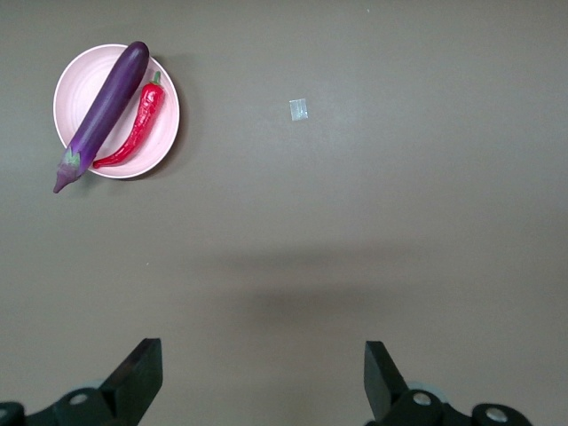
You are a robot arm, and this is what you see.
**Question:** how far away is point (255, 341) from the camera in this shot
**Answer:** 0.571 meters

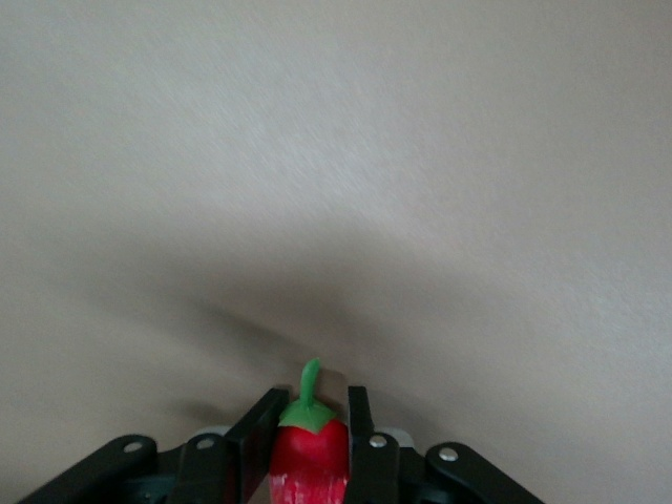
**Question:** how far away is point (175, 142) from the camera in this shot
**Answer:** 0.148 meters

